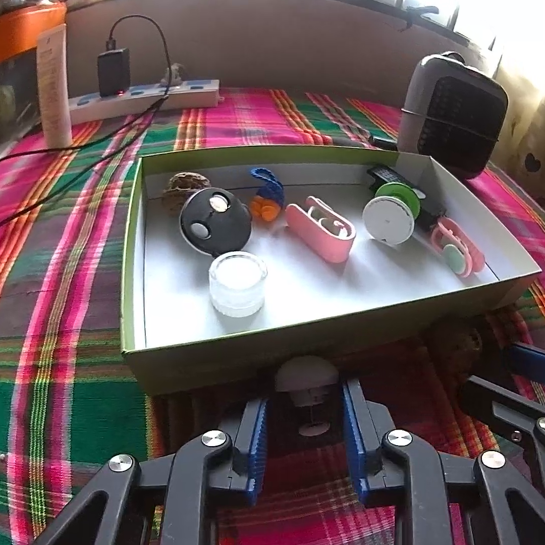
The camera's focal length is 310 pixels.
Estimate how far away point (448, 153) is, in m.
0.283
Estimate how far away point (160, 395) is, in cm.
11.5
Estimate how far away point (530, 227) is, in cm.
29.3
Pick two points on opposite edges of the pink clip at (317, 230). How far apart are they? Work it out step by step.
True size ≈ 2.7 cm
Edge pixels: (307, 245), (333, 210)
Apparent size = √((333 − 307)² + (245 − 210)²) = 44 px
